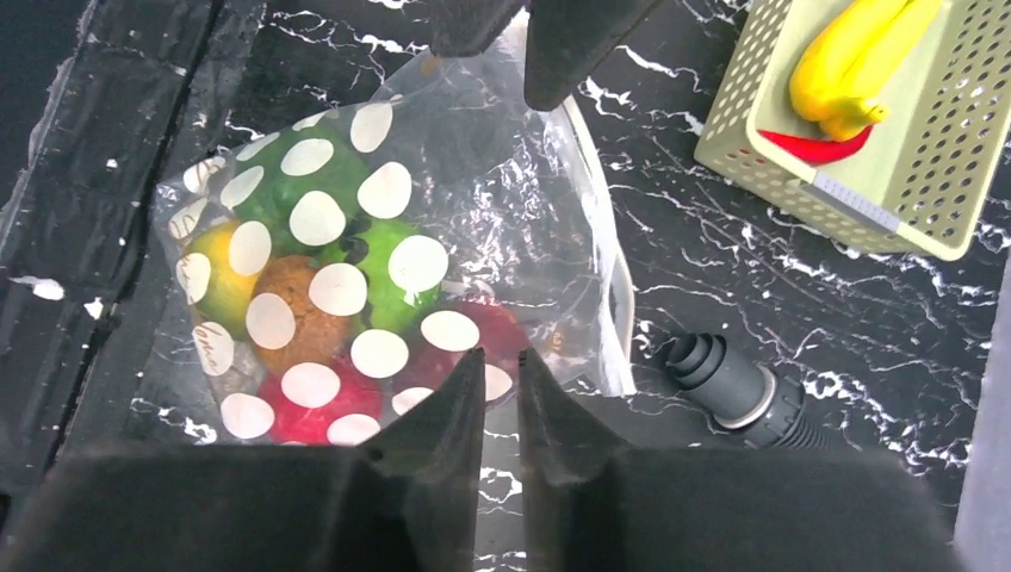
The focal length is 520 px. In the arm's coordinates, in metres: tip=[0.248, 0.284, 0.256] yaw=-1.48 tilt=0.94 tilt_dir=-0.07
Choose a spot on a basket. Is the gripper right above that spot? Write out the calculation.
Basket: pixel (872, 215)
Going straight down, the gripper lands at: (448, 339)
Error right in the picture ≈ 0.311 m
Error up in the picture ≈ 0.083 m
Picture right, in the arm's axes = (cos(yaw), sin(yaw)) = (cos(-1.48), sin(-1.48)) = (0.091, -0.996)
Picture up, in the arm's axes = (-sin(yaw), cos(yaw)) = (0.996, 0.091)
Move = error right × picture right + error up × picture up = 0.311 × (0.091, -0.996) + 0.083 × (0.996, 0.091) = (0.111, -0.302) m
Target = tip + move = (0.248, 0.284) + (0.111, -0.302) = (0.359, -0.018) m
Distance to move = √(0.111² + (-0.302)²) = 0.322 m
Lined up (within 0.02 m)? 0.322 ≥ 0.02, so no
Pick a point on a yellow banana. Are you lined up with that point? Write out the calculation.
Yellow banana: pixel (823, 70)
Going straight down, the gripper lands at: (448, 339)
Error right in the picture ≈ 0.309 m
Error up in the picture ≈ 0.207 m
Picture right, in the arm's axes = (cos(yaw), sin(yaw)) = (cos(-1.48), sin(-1.48)) = (0.091, -0.996)
Picture up, in the arm's axes = (-sin(yaw), cos(yaw)) = (0.996, 0.091)
Move = error right × picture right + error up × picture up = 0.309 × (0.091, -0.996) + 0.207 × (0.996, 0.091) = (0.234, -0.289) m
Target = tip + move = (0.248, 0.284) + (0.234, -0.289) = (0.482, -0.005) m
Distance to move = √(0.234² + (-0.289)²) = 0.372 m
Lined up (within 0.02 m)? 0.372 ≥ 0.02, so no
